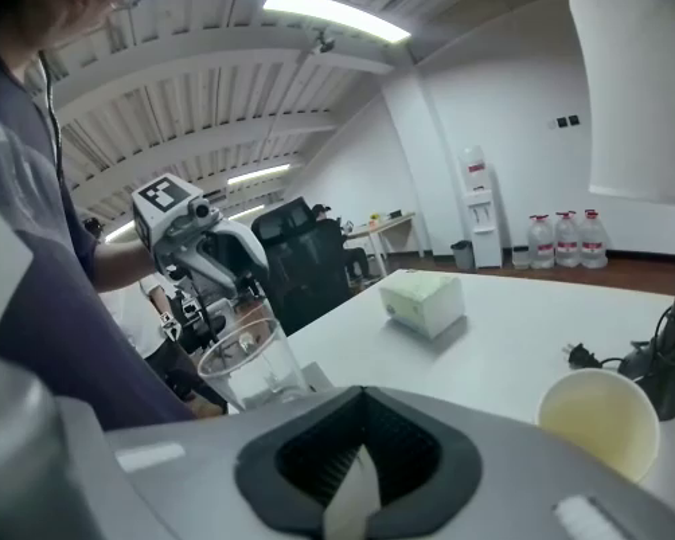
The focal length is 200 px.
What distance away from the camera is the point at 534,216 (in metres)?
1.477

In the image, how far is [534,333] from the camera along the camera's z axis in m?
0.200

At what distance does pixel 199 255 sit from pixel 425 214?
2.870m

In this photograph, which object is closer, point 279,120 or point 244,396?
point 244,396

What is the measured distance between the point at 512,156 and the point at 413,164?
49.25 inches

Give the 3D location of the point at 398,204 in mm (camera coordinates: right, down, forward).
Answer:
(976, -1082, 3153)

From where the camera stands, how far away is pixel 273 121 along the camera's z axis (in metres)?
2.867

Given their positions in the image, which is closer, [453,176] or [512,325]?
[512,325]

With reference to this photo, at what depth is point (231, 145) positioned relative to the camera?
2.782 metres

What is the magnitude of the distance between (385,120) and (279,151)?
2698mm

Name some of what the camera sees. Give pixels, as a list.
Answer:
- cream cup (600, 422)

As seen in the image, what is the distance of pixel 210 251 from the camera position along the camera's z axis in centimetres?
25.5

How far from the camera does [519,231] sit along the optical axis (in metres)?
1.735

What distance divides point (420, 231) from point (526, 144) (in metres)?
1.896

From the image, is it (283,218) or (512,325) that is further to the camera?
(283,218)

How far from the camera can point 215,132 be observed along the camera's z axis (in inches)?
102.02

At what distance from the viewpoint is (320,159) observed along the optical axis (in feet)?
13.901

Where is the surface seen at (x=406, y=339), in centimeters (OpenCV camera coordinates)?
(12.0, 12.2, 32.8)
